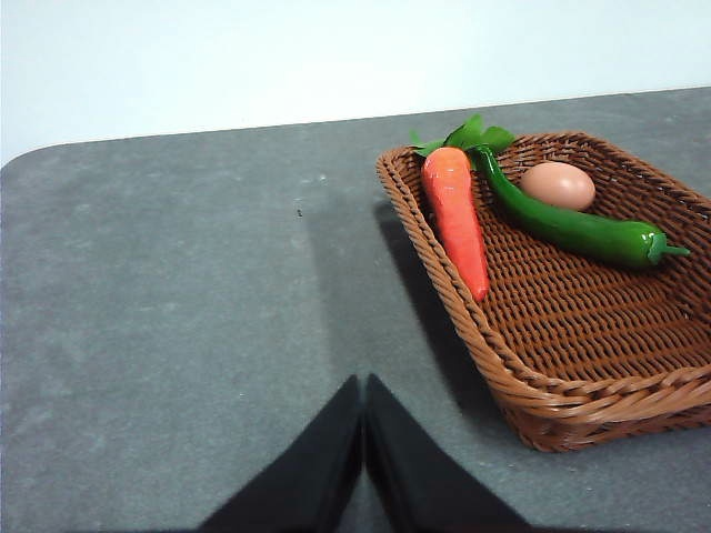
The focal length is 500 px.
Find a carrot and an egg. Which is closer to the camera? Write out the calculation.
Carrot: pixel (456, 217), depth ~ 36.2 cm
Egg: pixel (558, 184), depth ~ 40.3 cm
Compare the depths: 36.2 < 40.3
Closer: carrot
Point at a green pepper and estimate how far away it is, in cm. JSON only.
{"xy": [567, 225], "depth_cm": 36.9}
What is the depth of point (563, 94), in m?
0.767
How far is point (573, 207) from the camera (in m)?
0.401
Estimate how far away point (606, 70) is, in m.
0.757
